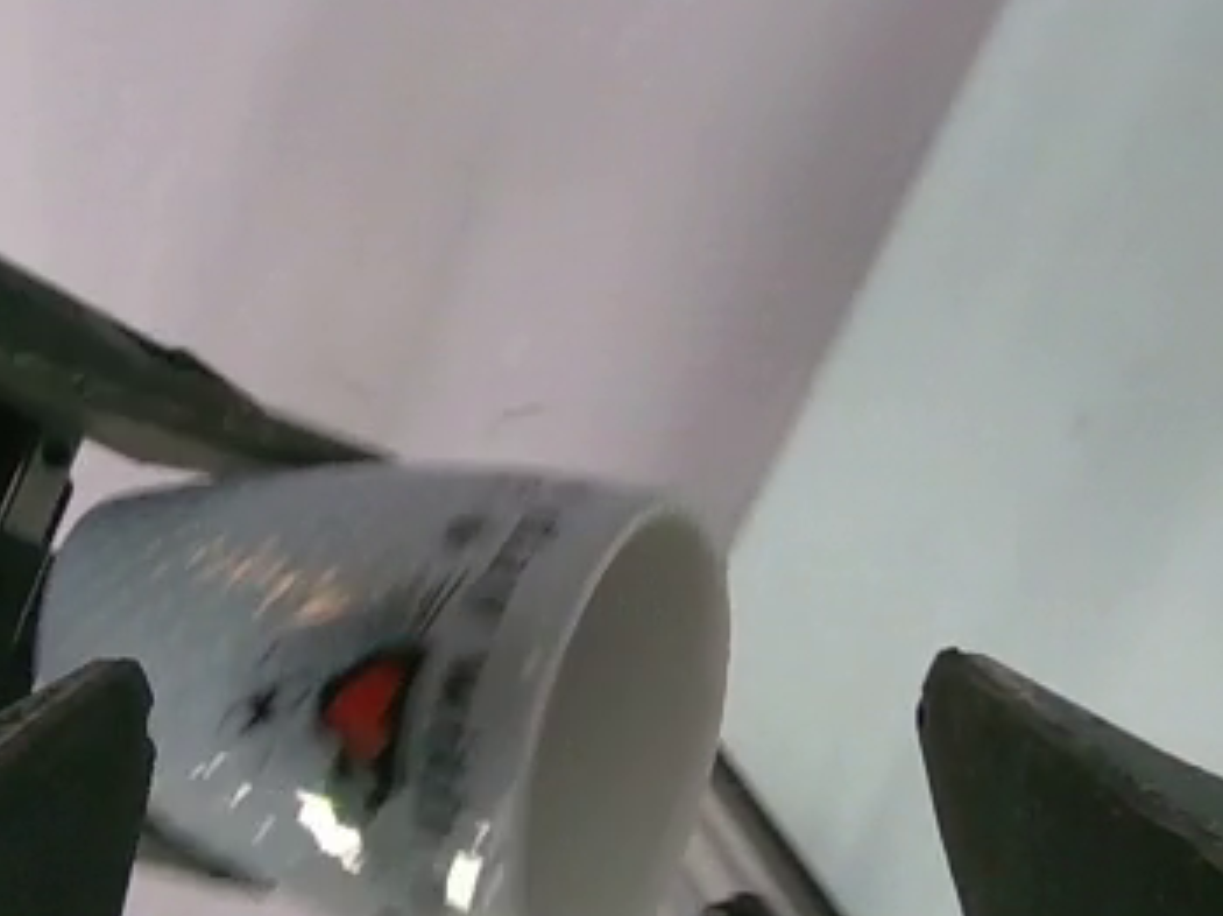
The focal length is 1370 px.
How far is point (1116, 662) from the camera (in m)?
0.512
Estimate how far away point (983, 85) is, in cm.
64.5
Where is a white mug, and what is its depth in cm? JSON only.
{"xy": [442, 680], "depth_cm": 15.4}
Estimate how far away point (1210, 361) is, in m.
0.503
